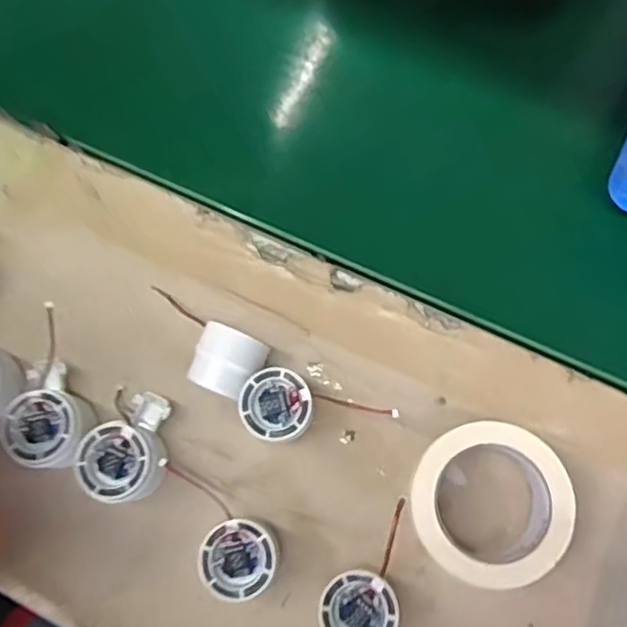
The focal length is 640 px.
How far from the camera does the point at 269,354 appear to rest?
51.7 centimetres

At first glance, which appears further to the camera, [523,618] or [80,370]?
[80,370]

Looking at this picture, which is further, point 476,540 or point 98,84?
point 98,84

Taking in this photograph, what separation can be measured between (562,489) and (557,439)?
0.06 meters

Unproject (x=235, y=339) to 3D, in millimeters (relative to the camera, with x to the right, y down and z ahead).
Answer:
(-59, 20, 483)

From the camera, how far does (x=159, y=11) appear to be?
0.84 meters

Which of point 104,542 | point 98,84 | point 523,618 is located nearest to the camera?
point 523,618

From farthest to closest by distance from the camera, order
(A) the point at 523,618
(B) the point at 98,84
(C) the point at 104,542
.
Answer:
(B) the point at 98,84
(C) the point at 104,542
(A) the point at 523,618

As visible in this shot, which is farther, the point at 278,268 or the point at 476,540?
the point at 278,268

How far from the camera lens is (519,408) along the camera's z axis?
1.654ft

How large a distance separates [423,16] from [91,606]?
0.64 meters

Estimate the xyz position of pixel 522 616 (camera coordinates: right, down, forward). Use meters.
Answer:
(0.153, 0.222, 0.469)

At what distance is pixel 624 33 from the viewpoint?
933mm

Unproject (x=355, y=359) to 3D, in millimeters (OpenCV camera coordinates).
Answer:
(34, 38, 526)

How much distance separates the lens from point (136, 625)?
1.629 ft

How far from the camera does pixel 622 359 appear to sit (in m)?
0.51

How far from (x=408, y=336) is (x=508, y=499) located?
0.15 meters

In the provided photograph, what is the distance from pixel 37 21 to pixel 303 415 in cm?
57.4

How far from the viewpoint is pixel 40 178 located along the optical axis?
583mm

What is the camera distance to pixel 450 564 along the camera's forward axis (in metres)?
0.44

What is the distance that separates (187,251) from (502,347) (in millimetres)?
272

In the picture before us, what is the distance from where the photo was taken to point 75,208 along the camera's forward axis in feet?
1.90

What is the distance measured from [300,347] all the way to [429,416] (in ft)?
0.39
